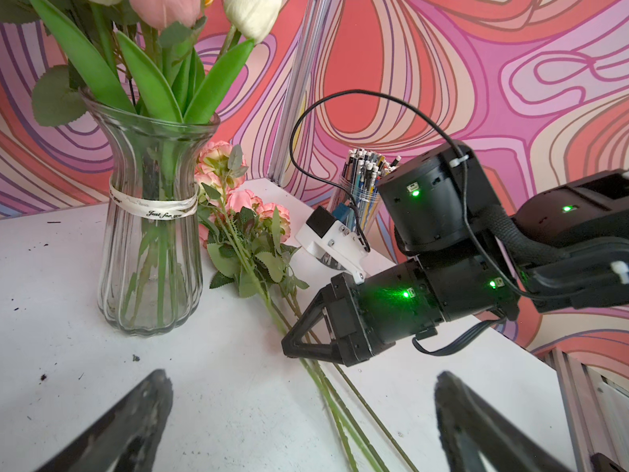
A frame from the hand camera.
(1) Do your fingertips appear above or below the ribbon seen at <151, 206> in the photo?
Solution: The fingertips appear below the ribbon seen at <151, 206> in the photo.
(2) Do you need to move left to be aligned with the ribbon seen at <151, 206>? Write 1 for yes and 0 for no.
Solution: 1
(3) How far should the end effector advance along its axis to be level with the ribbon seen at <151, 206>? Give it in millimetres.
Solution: Around 145 millimetres forward.
